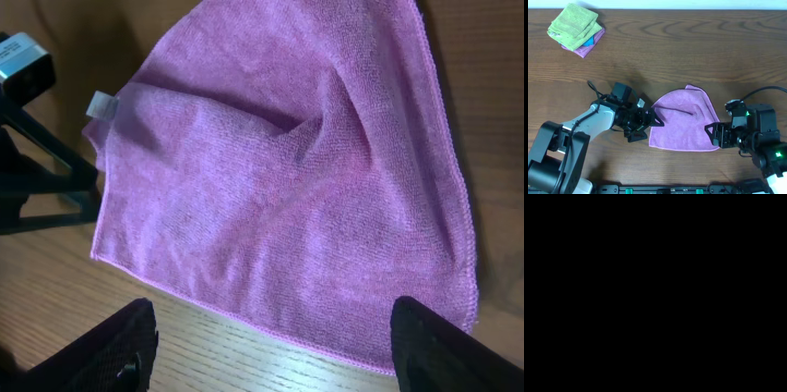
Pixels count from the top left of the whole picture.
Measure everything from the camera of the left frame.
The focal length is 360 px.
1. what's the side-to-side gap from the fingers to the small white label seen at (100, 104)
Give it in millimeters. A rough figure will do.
From here, 130 mm left.
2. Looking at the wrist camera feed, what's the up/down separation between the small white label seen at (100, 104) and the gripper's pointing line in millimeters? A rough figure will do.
Roughly 22 mm up.
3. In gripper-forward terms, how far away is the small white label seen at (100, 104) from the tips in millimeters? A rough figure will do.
About 199 mm.
